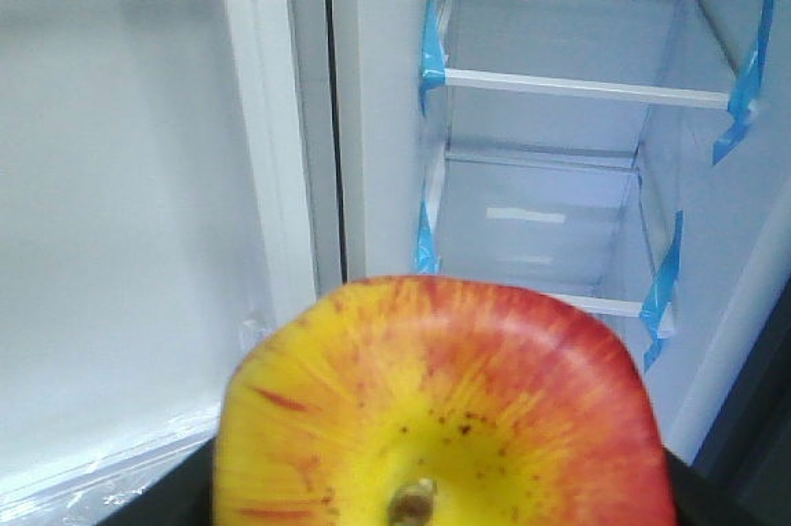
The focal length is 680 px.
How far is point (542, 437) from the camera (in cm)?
7.9
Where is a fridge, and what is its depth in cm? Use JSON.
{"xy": [551, 234], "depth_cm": 104.8}
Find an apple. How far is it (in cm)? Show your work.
Location: (441, 482)
Edge pixels: (214, 468), (663, 468)
Apparent span = 663 - 214 = 449 px
Physical span ≈ 5.6 cm
Distance from the camera = focal length × physical span / apparent span = 680 × 5.6 / 449 = 8.5 cm
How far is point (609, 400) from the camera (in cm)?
8.7
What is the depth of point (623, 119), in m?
0.930
